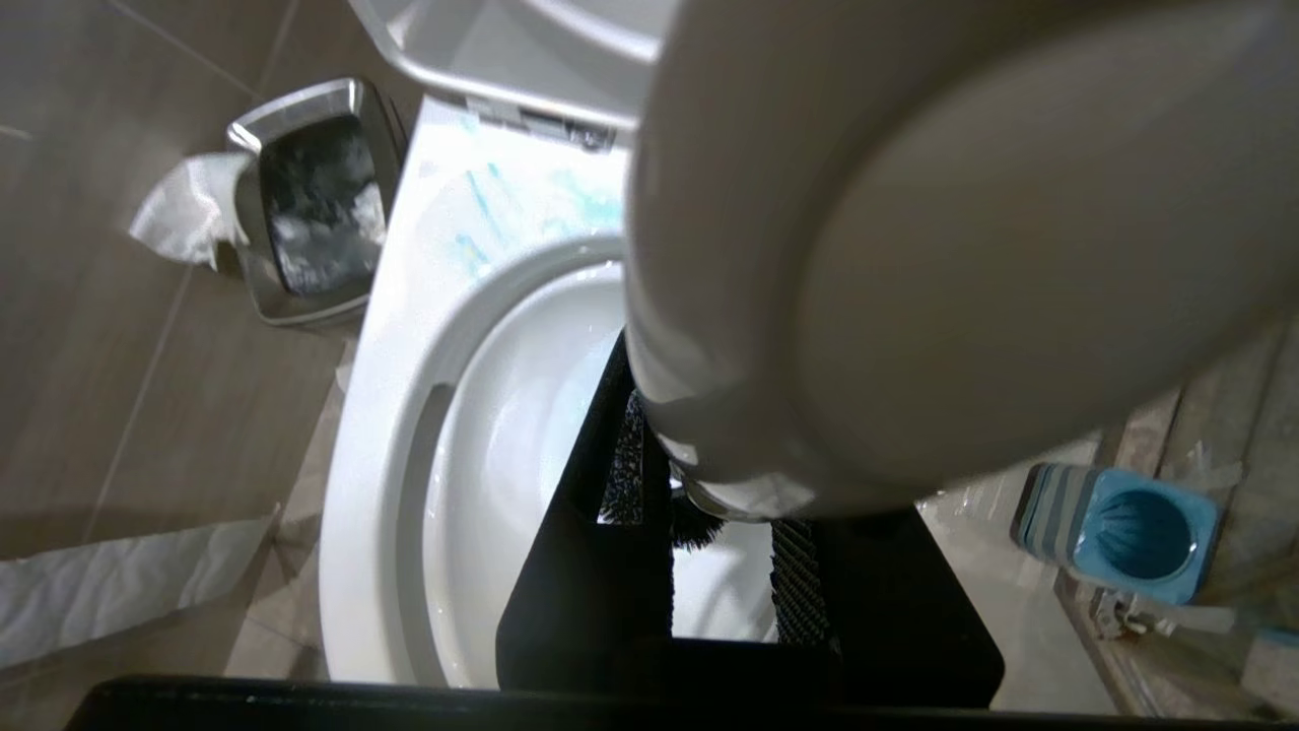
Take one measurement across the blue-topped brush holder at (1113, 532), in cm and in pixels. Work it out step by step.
Actual size ≈ 10.4 cm
Edges: (1098, 582), (1131, 473)
Apparent size = sqrt((1131 - 1098)^2 + (582 - 473)^2) = 114 px
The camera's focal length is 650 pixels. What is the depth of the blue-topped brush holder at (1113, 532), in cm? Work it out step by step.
Distance = focal length * actual size / apparent size = 650 * 10.4 / 114 = 59.3 cm
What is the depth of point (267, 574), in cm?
90.9
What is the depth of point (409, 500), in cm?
49.0
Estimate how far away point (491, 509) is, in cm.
55.8
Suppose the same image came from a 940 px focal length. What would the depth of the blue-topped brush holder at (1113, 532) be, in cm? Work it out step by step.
Distance = focal length * actual size / apparent size = 940 * 10.4 / 114 = 85.8 cm
